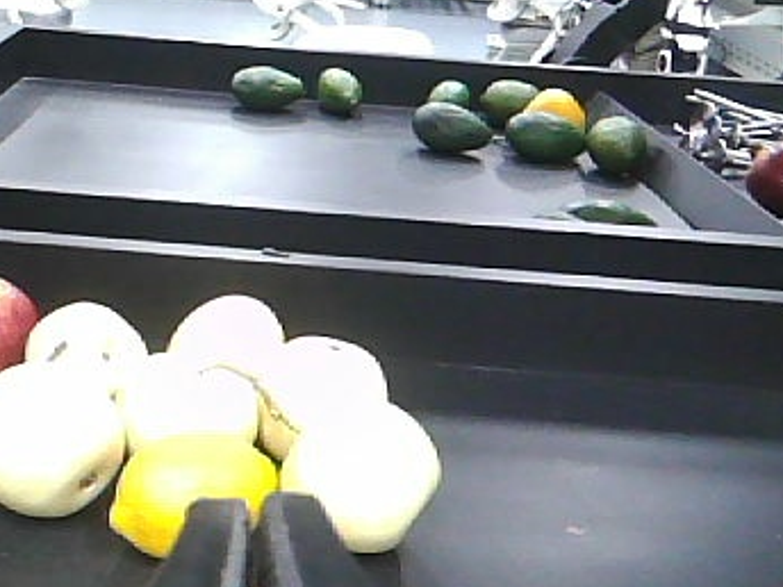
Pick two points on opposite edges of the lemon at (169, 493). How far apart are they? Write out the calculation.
Real size ≈ 8.6 cm
Edge pixels: (110, 519), (263, 454)
Size in pixels = √((263 - 110)² + (519 - 454)²) = 166 px
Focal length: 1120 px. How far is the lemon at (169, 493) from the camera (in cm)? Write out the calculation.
Distance = focal length × real size / size in pixels = 1120 × 8.6 / 166 = 58.0 cm
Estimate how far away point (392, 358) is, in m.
0.84
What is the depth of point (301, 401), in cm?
65.3
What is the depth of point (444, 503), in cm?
65.8
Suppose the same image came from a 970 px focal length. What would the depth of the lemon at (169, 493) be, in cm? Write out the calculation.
Distance = focal length × real size / size in pixels = 970 × 8.6 / 166 = 50.3 cm
